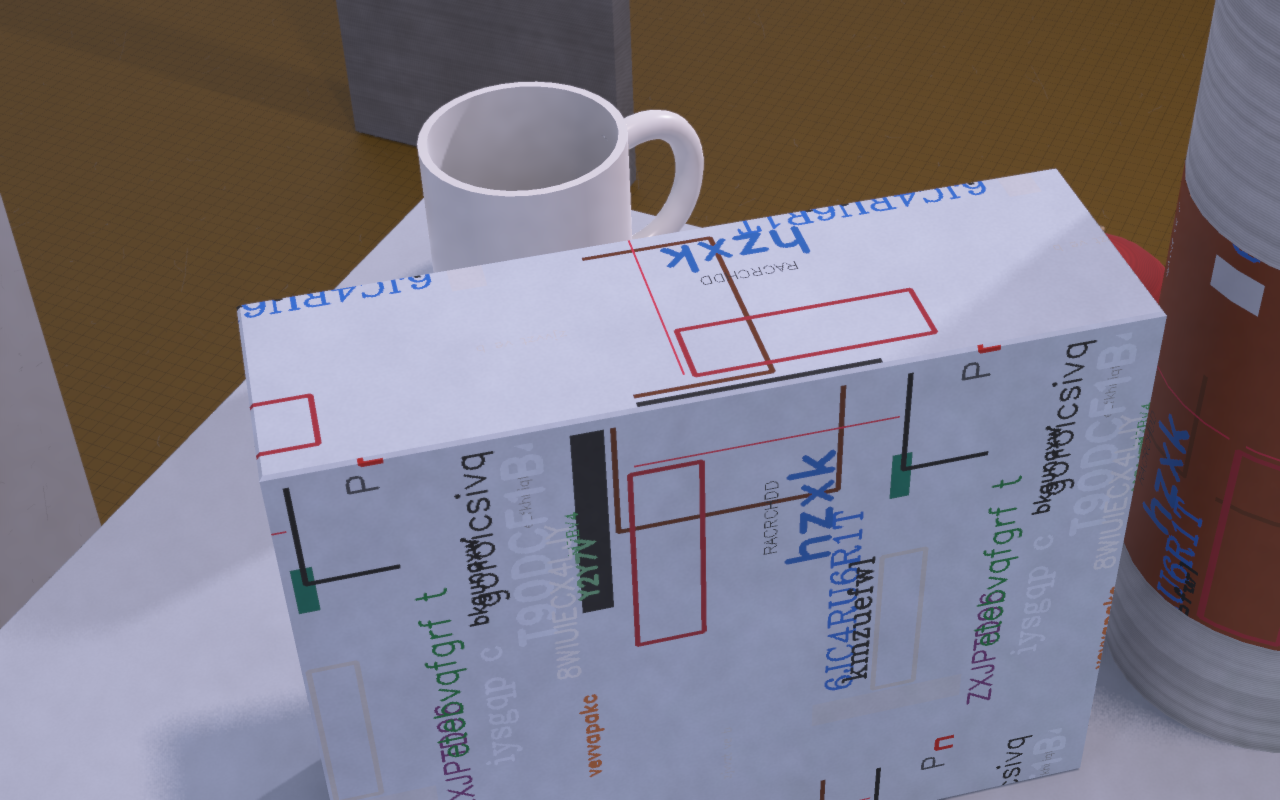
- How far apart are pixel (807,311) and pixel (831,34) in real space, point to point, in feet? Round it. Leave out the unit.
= 7
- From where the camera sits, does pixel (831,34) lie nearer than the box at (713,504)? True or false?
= false
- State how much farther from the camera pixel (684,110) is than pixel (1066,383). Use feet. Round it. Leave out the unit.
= 6
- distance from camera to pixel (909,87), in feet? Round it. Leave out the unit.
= 7
